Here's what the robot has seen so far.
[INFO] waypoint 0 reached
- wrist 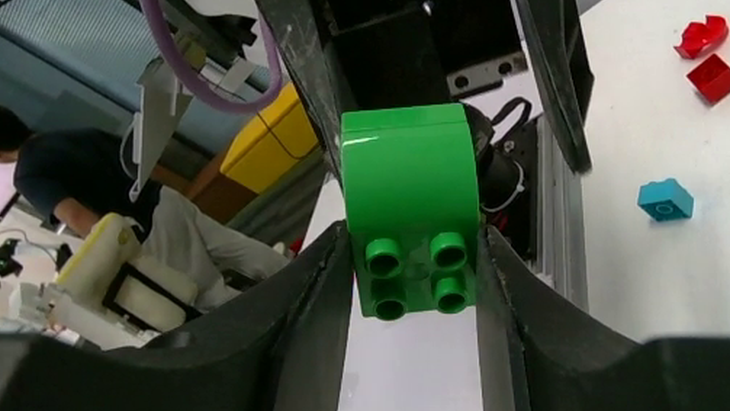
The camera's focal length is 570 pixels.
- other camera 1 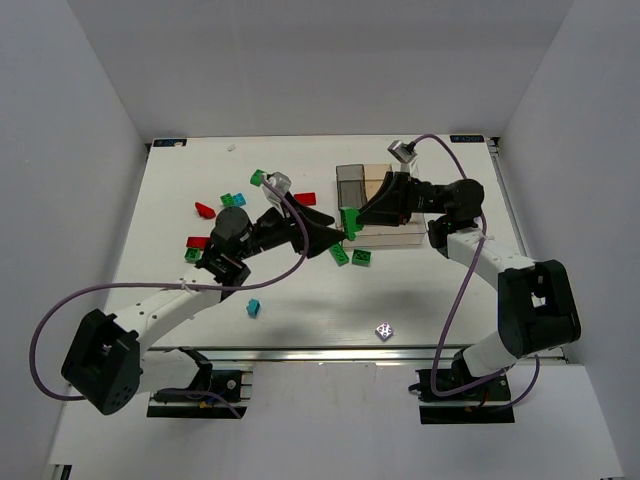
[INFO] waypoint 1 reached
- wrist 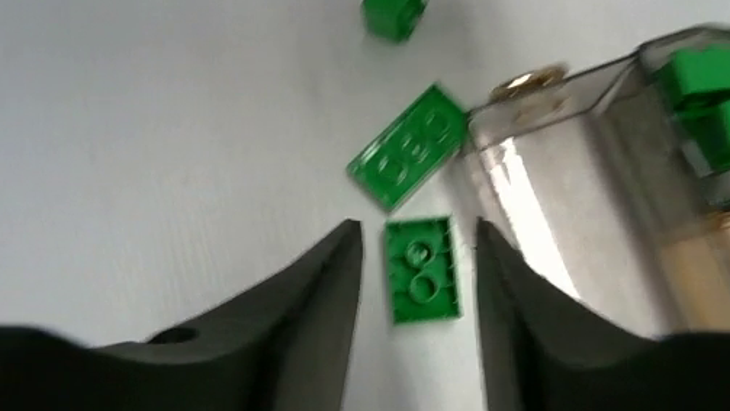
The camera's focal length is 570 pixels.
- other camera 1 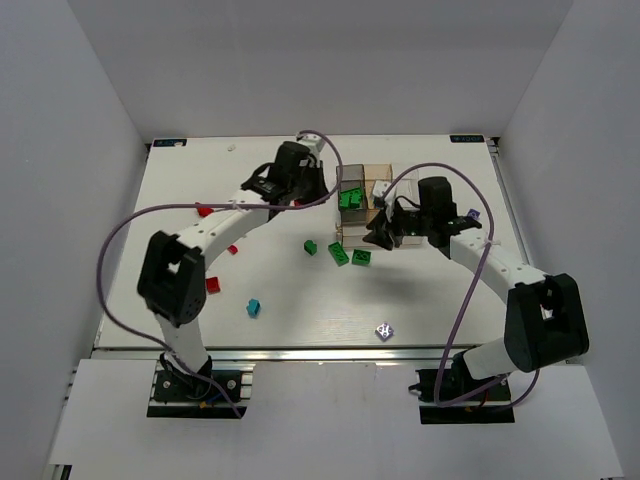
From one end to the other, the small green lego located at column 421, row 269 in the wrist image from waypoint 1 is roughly 0.047 metres.
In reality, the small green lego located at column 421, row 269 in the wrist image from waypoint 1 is 0.032 metres wide.
